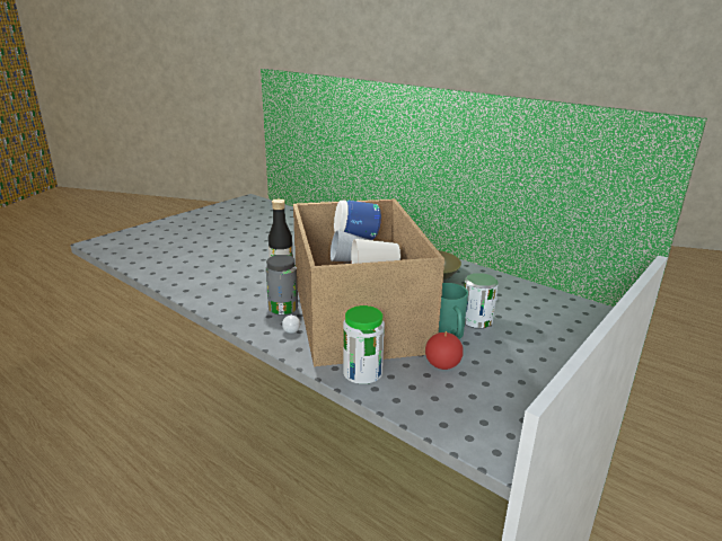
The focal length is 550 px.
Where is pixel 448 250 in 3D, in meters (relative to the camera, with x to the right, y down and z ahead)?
(0.279, -0.063, 1.736)

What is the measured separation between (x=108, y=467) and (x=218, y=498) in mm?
429

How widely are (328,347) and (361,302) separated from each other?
11.7cm

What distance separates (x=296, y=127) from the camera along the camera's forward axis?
2000mm

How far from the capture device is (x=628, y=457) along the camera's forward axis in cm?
196.8

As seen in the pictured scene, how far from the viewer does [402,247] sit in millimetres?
1328

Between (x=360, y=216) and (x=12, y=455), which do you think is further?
(x=12, y=455)

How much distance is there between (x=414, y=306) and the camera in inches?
42.91

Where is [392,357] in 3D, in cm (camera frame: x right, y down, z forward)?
(6.5, 18.2, 113.3)

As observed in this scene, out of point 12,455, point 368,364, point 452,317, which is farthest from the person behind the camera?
point 12,455

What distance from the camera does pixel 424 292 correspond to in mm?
1081

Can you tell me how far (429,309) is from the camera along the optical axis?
1100 millimetres

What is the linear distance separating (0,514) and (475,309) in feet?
5.302

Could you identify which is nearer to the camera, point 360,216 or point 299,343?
point 299,343

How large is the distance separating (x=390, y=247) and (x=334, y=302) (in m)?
0.180

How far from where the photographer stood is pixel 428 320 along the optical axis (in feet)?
3.646

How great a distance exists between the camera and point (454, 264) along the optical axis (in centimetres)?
149.7
